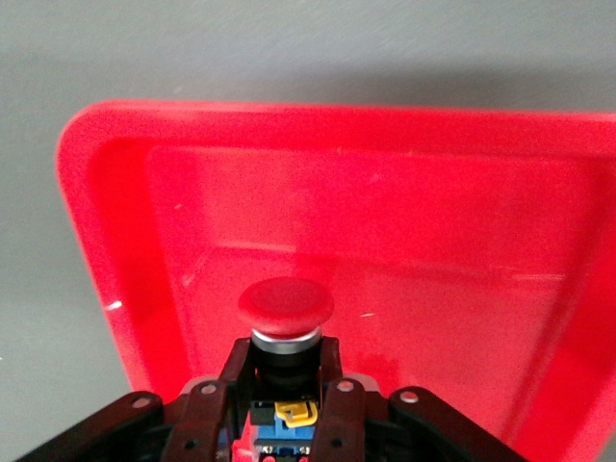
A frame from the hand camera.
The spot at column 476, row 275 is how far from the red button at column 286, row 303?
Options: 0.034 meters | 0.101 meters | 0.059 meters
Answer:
0.101 meters
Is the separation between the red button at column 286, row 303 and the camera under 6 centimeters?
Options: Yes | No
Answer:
No
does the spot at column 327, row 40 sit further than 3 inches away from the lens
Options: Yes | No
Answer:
Yes
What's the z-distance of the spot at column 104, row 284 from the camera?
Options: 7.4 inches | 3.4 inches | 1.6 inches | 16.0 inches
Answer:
7.4 inches
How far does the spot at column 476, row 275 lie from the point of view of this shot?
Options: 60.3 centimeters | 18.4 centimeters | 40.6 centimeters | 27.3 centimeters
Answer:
18.4 centimeters
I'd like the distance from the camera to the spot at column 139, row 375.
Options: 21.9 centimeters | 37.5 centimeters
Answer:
21.9 centimeters
